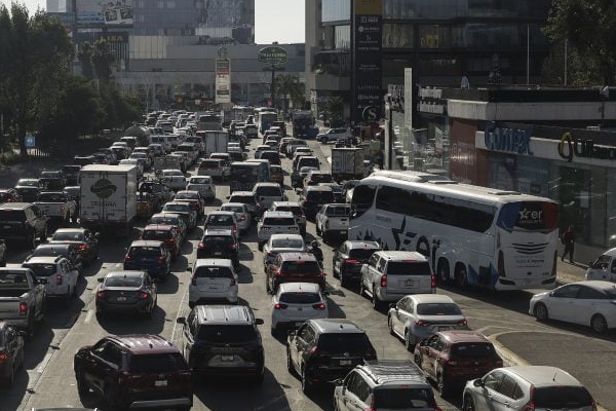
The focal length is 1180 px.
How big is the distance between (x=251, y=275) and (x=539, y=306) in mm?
11842

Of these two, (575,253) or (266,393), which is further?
(575,253)

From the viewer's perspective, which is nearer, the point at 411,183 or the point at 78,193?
the point at 411,183

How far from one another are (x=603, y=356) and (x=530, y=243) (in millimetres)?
8981

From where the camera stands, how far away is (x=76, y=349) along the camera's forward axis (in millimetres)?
28556

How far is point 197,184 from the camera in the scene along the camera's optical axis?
2650 inches

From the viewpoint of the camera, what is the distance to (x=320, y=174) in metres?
69.8

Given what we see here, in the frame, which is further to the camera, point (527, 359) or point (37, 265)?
point (37, 265)

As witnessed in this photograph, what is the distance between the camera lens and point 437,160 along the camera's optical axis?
6559 cm

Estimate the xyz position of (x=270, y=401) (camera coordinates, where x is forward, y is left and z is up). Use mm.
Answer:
(23490, 747, -3897)

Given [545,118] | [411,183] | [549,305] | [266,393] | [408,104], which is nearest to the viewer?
[266,393]

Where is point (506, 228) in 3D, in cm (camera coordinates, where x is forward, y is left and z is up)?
(3676, -619, -72)

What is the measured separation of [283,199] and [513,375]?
40459mm

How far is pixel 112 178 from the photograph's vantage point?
50450 mm

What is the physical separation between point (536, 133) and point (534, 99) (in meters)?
8.76

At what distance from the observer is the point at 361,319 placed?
3368 centimetres

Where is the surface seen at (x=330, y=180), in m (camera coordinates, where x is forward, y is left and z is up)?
(69.44, -1.30, 1.48)

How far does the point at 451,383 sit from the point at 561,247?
965 inches

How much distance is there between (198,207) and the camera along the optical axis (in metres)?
58.6

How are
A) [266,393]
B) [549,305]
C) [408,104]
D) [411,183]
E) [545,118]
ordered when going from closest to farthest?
[266,393] < [549,305] < [411,183] < [545,118] < [408,104]

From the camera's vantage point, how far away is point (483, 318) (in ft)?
112

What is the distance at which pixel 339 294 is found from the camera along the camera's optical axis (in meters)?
38.2

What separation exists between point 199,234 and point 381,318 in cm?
2147
